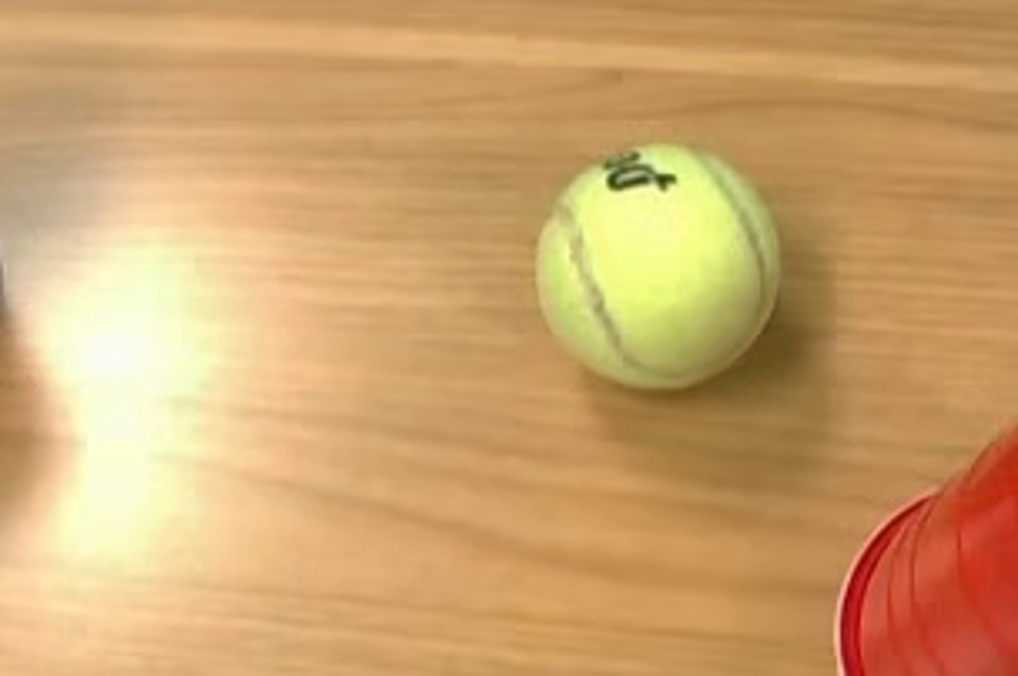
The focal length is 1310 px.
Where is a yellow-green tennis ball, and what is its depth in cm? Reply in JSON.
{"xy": [661, 269], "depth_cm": 32.5}
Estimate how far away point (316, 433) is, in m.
0.38
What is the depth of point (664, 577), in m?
0.35
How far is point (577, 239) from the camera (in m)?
0.33
